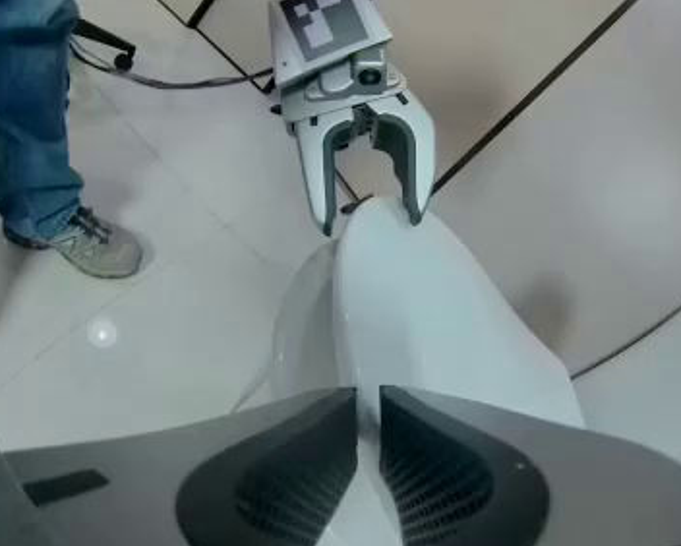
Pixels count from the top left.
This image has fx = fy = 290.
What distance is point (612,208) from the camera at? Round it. The depth is 69 centimetres.
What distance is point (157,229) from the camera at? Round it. The depth is 61 centimetres.
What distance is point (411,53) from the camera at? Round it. The depth is 100 centimetres.
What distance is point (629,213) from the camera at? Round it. The depth is 66 centimetres.
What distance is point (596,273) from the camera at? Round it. The depth is 77 centimetres.
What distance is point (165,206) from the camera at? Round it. The depth is 65 centimetres.
